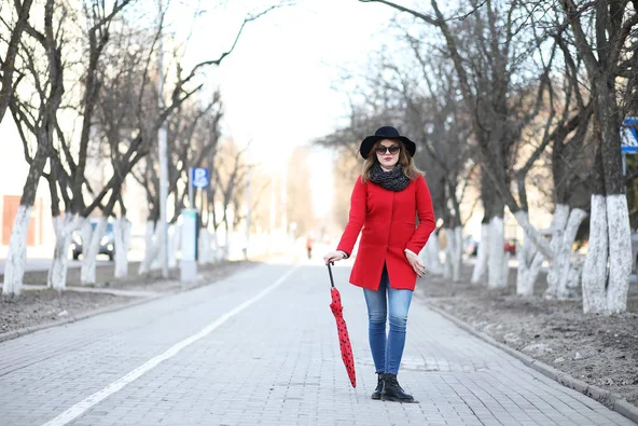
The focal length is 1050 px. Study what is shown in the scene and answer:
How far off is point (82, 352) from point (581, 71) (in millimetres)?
14205

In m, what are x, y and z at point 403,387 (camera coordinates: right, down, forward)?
(0.74, 1.53, 9.21)

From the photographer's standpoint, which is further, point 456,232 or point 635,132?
point 456,232

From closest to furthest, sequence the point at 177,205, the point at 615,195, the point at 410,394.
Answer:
1. the point at 410,394
2. the point at 615,195
3. the point at 177,205

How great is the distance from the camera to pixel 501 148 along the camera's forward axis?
22954mm

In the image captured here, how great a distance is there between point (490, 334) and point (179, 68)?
1576 cm

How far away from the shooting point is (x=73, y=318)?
16.5 metres

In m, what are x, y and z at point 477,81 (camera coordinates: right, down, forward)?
(3.44, -2.84, 22.70)

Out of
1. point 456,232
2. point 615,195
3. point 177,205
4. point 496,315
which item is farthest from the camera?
point 177,205

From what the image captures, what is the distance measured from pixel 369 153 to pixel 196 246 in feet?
80.8

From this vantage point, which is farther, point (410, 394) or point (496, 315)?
point (496, 315)

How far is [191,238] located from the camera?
106ft

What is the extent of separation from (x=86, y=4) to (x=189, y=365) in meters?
13.9

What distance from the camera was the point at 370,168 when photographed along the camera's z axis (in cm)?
820

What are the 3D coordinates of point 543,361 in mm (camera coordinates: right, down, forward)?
(2481, 1642, 11585)

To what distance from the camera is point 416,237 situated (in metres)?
8.03

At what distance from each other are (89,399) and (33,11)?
1955 cm

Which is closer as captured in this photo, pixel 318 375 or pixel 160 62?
pixel 318 375

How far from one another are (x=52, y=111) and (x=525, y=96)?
10.6 metres

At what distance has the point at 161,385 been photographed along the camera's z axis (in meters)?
8.80

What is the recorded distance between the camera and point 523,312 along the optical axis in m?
17.9

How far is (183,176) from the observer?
48282 mm

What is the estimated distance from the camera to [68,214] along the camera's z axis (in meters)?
22.7
